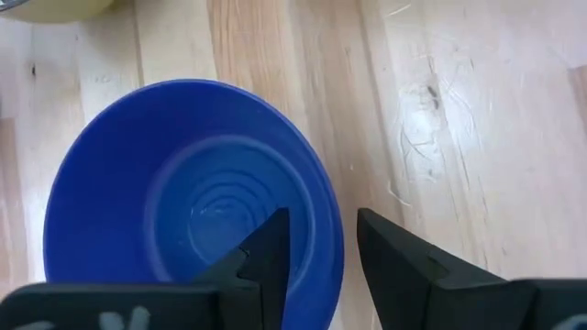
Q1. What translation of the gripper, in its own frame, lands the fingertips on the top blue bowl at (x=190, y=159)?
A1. left 2.5 inches, up 0.3 inches, forward 1.7 inches

